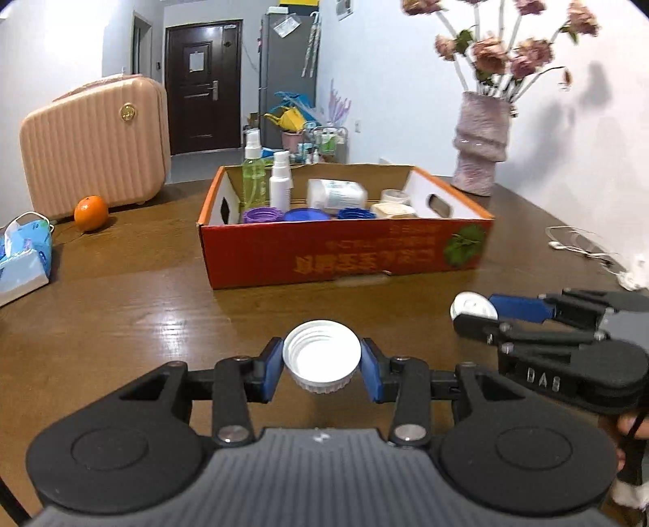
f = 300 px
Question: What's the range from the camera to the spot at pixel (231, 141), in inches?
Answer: 169.0 inches.

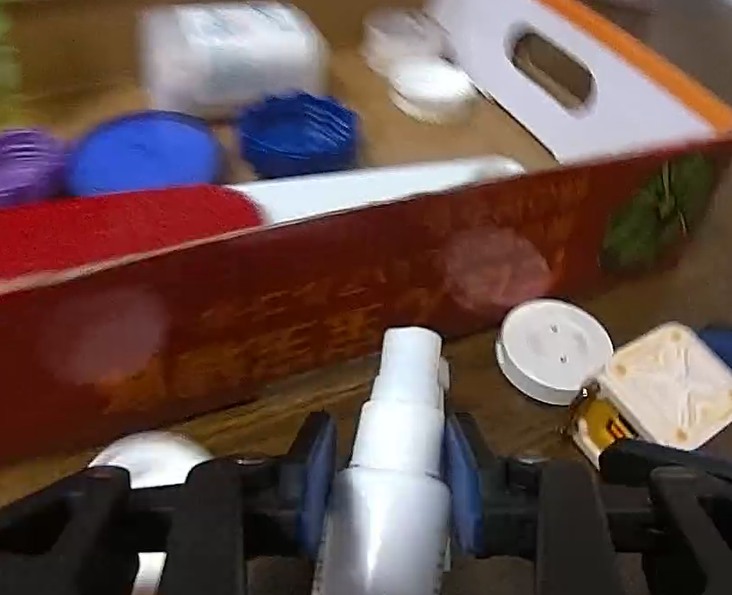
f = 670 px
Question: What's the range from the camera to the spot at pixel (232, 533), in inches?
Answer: 3.1 inches.

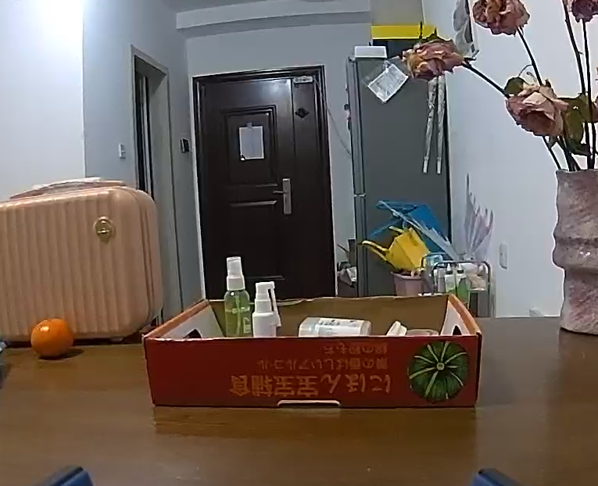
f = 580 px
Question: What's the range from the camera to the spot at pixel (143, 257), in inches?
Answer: 34.2 inches.

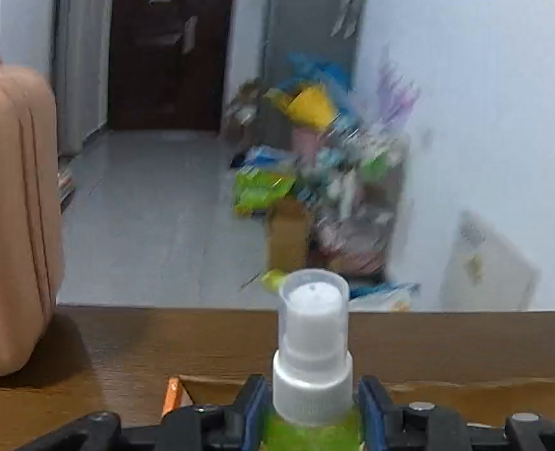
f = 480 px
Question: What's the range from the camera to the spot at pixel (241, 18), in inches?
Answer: 164.7 inches.

